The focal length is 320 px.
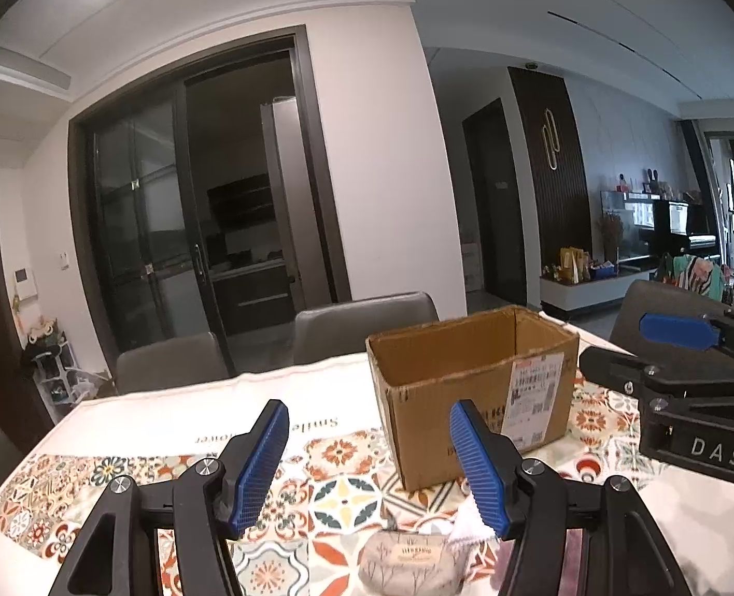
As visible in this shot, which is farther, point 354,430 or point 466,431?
point 354,430

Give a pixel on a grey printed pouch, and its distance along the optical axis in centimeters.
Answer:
[412, 567], 19.8 centimeters

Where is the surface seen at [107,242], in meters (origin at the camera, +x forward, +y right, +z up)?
(1.396, -1.519, 0.367)

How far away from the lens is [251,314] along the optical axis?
336.5 cm

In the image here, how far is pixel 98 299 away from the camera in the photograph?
54.94 inches

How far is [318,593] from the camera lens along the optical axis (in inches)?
7.74

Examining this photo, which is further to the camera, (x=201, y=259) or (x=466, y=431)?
(x=201, y=259)

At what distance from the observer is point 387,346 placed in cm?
41.8

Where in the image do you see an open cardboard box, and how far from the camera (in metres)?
(477, 386), 0.287 metres

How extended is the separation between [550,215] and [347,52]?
2.051m

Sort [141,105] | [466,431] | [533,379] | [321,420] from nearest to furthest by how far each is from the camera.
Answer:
[466,431] → [533,379] → [321,420] → [141,105]

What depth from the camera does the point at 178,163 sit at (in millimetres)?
1358

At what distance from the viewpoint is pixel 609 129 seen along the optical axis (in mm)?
2214

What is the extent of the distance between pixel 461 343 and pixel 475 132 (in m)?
3.378

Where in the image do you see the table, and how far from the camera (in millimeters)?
[166, 438], 480 millimeters

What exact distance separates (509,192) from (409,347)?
2.871m

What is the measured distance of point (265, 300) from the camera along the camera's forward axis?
3.355 m

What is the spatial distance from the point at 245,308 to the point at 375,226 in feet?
7.754

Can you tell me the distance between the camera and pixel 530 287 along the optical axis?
2.682m

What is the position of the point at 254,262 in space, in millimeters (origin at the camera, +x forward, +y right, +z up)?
(3425, -1265, 410)
